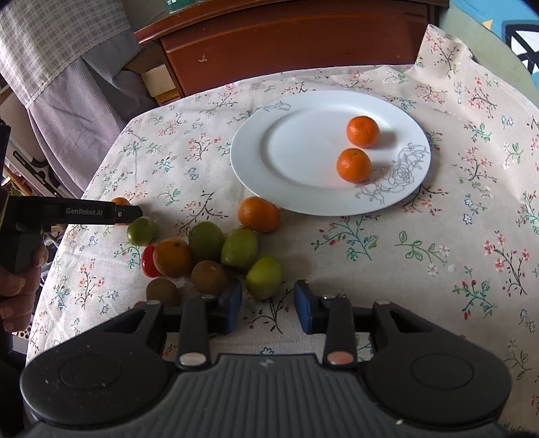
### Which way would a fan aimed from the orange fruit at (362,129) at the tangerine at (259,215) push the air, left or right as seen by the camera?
left

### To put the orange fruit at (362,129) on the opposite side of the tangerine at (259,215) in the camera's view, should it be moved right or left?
left

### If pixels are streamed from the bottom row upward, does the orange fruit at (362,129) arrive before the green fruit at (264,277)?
no

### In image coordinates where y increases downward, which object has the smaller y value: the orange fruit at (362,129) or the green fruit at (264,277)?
the orange fruit

